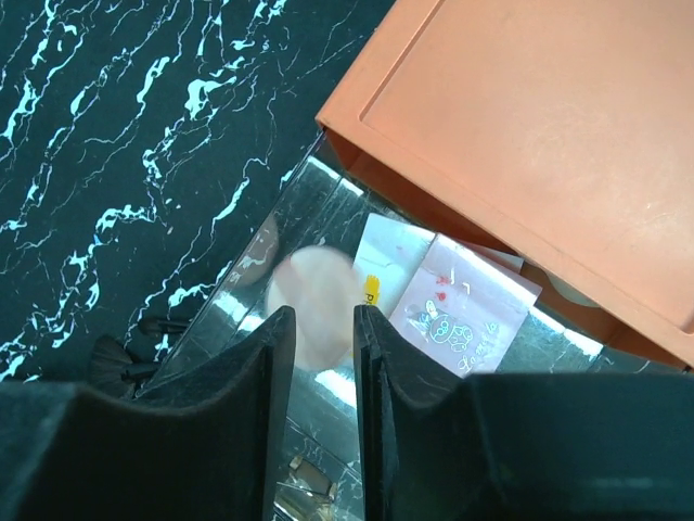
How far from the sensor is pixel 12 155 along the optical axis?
1.419 feet

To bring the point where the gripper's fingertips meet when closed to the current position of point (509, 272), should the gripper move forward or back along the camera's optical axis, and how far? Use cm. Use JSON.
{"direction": "forward", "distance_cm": 3.6}

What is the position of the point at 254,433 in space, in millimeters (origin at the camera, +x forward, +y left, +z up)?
(97, 21, -39)

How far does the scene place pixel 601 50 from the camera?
14.9cm

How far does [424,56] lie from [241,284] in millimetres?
262

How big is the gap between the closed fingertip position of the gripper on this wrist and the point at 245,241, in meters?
0.26

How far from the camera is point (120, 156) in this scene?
0.41 metres

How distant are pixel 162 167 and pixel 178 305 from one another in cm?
13.3

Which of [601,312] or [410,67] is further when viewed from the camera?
[601,312]

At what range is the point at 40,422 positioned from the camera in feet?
0.11

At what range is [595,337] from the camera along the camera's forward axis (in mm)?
204

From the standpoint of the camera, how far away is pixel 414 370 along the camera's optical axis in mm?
85

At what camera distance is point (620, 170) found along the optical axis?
0.14 meters

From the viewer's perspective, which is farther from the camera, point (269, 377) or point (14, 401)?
point (269, 377)

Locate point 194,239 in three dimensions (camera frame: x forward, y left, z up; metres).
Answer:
(0.399, 0.144, 0.024)

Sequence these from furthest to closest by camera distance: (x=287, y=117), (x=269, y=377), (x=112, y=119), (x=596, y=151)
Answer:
(x=112, y=119) > (x=287, y=117) > (x=596, y=151) > (x=269, y=377)

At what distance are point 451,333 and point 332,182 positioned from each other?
10.1cm

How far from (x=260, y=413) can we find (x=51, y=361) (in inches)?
16.32

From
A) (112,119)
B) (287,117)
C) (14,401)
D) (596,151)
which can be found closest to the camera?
(14,401)

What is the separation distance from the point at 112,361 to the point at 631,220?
1.369ft

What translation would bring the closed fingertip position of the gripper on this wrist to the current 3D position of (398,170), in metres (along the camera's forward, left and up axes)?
(0.004, -0.026, 0.050)

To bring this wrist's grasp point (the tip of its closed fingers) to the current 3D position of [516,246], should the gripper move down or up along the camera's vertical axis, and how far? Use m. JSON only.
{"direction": "up", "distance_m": 0.023}

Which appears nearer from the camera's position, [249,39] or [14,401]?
[14,401]

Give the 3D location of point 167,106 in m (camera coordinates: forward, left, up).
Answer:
(0.410, 0.175, 0.152)

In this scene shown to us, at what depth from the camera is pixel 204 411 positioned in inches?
2.43

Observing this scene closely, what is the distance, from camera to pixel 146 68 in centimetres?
41.6

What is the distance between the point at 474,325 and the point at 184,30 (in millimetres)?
401
